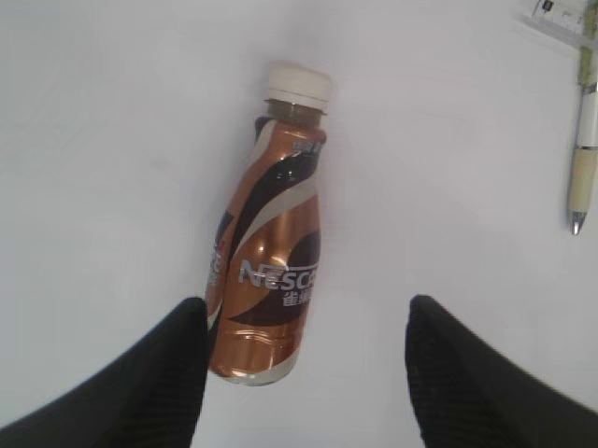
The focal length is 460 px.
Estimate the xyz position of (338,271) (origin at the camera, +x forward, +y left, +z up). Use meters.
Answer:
(0.289, -0.024, -0.039)

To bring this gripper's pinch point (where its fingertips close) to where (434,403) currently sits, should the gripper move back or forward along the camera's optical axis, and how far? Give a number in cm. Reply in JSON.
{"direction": "back", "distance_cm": 2.1}

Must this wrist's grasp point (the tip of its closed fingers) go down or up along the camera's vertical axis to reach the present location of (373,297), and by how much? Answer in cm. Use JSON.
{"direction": "down", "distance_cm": 2.5}

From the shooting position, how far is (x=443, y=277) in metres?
0.295

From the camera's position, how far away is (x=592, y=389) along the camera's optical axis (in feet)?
1.077

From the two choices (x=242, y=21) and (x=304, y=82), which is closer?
(x=304, y=82)

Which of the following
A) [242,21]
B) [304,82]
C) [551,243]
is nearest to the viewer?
[304,82]

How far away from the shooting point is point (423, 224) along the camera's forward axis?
285 mm

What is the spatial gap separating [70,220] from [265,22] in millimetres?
158

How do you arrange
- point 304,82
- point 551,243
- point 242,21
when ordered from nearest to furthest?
point 304,82 < point 242,21 < point 551,243

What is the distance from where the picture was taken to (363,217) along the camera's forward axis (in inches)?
11.04

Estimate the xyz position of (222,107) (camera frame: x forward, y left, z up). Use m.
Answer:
(0.257, 0.043, 0.057)

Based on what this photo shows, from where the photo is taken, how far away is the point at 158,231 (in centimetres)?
27.3

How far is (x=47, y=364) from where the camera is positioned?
0.292 m

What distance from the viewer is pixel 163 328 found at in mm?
99

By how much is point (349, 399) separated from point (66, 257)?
204 millimetres

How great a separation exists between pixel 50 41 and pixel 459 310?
0.287 meters

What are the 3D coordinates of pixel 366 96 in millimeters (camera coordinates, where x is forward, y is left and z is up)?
(262, -38, 64)

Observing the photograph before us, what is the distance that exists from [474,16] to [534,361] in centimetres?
22.9

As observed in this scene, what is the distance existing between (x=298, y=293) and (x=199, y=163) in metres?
0.095

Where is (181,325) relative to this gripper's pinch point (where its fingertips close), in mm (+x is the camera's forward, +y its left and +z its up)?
(-21, 28, 7)

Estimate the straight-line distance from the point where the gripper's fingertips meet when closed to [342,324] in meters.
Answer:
0.186

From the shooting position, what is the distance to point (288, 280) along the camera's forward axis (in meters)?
0.228

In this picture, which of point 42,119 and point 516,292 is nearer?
point 42,119

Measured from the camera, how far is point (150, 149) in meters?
0.261

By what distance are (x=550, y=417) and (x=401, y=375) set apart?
0.857 feet

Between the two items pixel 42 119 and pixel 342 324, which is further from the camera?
pixel 342 324
